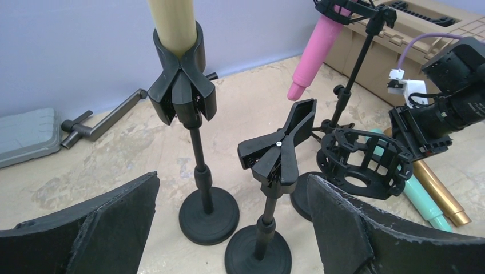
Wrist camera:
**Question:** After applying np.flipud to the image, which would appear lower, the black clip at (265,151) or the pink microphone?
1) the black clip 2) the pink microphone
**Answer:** 2

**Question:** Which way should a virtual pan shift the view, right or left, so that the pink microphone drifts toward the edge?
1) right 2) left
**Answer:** 2

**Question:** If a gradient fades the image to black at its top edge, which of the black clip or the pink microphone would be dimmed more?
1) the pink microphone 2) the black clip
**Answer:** 1

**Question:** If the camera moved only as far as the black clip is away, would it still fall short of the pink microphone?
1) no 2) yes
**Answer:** 2

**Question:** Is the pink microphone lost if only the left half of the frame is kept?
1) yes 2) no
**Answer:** 1

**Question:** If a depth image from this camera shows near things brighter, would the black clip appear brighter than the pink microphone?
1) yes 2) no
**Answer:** 1

